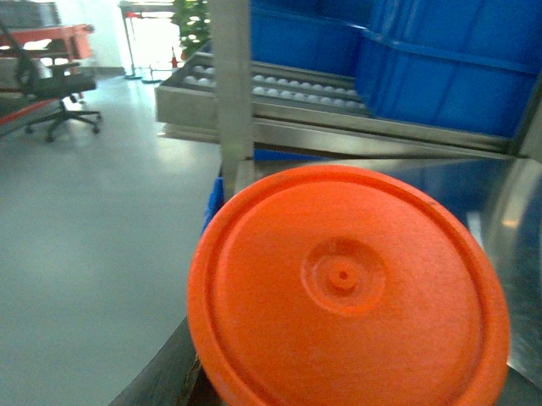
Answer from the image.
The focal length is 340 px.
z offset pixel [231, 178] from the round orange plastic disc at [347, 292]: 64.5 cm
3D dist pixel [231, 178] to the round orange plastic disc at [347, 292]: 65.9 cm
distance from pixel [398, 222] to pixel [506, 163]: 78.8 cm
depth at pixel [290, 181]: 6.8 cm
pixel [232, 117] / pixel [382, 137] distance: 31.5 cm
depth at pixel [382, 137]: 71.5 cm
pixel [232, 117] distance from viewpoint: 64.4 cm
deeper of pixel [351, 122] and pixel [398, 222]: pixel [351, 122]
